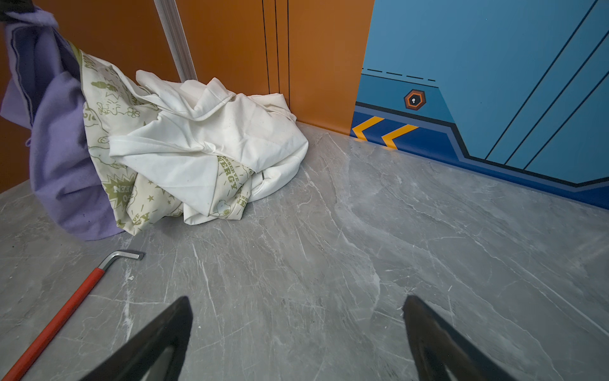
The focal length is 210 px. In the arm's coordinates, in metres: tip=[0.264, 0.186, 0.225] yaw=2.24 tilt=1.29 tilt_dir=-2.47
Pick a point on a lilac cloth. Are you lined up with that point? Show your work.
Lilac cloth: at (43, 102)
Where the gripper would land if lowered vertically: (296, 380)
Error right in the image ~ -0.313 m
Error up in the image ~ 0.228 m
Image right, in the arm's axes = (cos(yaw), sin(yaw)) = (cos(2.24), sin(2.24)) = (-0.620, 0.784)
Image up, in the arm's axes = (-sin(yaw), cos(yaw)) = (-0.784, -0.620)
Move = error right * image right + error up * image up = -0.313 * (-0.620, 0.784) + 0.228 * (-0.784, -0.620) = (0.015, -0.387) m
Goal = tip + move = (0.264, 0.186) + (0.015, -0.387) = (0.279, -0.201) m
Distance to move = sqrt(0.015**2 + (-0.387)**2) = 0.387 m
Lined up (within 0.02 m)? 0.387 >= 0.02, so no
